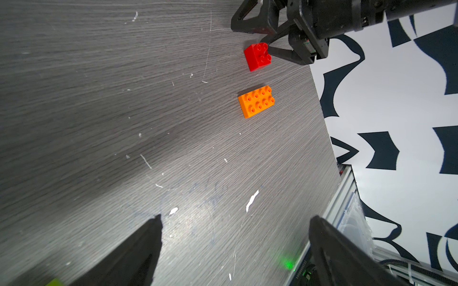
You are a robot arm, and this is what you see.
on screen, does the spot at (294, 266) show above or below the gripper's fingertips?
below
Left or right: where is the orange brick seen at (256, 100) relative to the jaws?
right
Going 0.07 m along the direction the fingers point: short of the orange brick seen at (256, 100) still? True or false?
true
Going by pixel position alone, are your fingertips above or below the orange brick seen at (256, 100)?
below
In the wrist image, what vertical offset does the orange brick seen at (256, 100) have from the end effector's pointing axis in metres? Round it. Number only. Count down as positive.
-0.03
